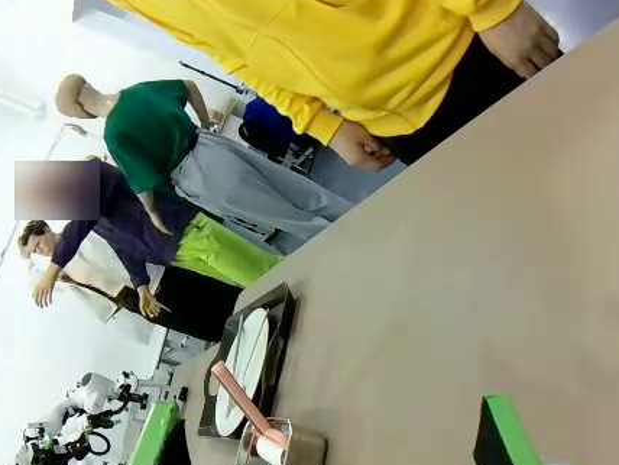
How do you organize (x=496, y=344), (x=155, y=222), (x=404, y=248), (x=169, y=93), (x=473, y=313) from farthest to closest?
(x=155, y=222), (x=169, y=93), (x=404, y=248), (x=473, y=313), (x=496, y=344)

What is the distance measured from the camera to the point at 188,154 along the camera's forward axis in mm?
1923

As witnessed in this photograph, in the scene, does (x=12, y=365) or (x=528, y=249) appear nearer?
(x=528, y=249)

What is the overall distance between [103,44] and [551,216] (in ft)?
14.198

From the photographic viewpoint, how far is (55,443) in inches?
38.94

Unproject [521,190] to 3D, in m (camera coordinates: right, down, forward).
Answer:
(0.197, -0.042, 0.462)

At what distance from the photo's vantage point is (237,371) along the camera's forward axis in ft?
3.302

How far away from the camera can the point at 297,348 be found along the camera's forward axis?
0.817 meters

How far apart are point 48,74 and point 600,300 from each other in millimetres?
4919

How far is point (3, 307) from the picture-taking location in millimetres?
4192

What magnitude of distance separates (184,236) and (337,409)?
1.670m

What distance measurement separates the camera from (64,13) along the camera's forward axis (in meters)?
3.676

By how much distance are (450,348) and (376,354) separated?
13.4cm

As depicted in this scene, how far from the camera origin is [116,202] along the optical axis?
84.16 inches

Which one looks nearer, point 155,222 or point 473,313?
point 473,313

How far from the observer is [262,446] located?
2.180 feet

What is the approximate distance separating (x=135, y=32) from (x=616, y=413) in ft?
14.355

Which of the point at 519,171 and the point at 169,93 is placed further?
the point at 169,93

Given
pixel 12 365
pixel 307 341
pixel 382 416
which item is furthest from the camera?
pixel 12 365

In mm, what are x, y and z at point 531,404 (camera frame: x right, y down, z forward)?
(164, 126, 350)

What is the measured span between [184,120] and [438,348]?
159.6 centimetres

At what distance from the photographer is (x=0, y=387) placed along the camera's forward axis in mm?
4040

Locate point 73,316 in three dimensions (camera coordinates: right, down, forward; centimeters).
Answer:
(-217.1, 72.9, 442.4)
